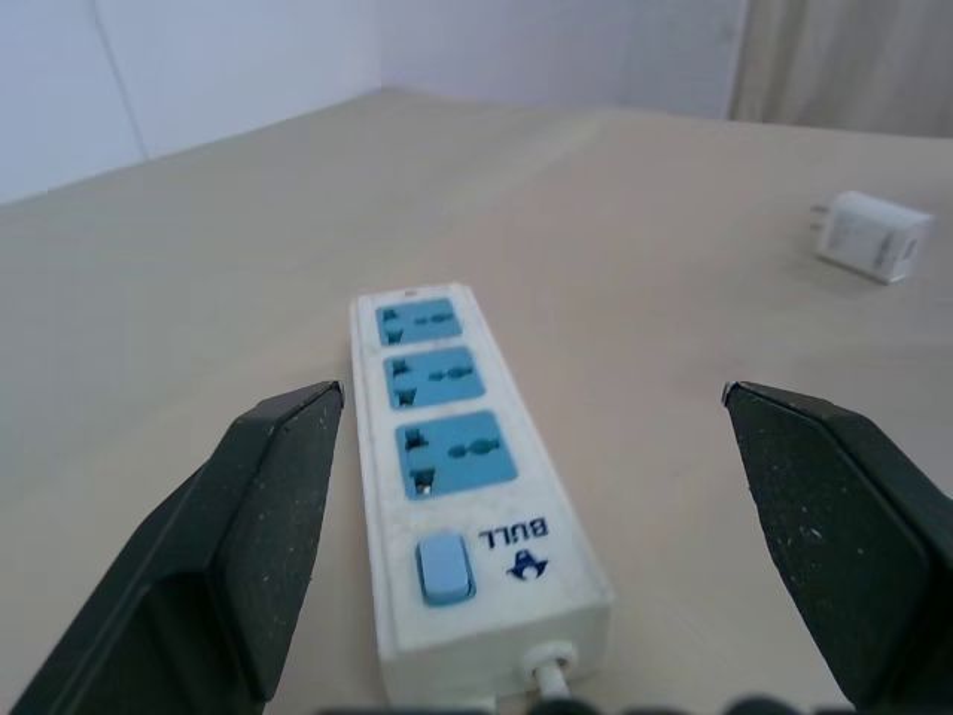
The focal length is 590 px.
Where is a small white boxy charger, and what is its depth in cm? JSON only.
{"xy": [874, 237], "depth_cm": 32.8}
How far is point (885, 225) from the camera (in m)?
0.323
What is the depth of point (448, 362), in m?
0.221
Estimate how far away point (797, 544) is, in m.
0.082
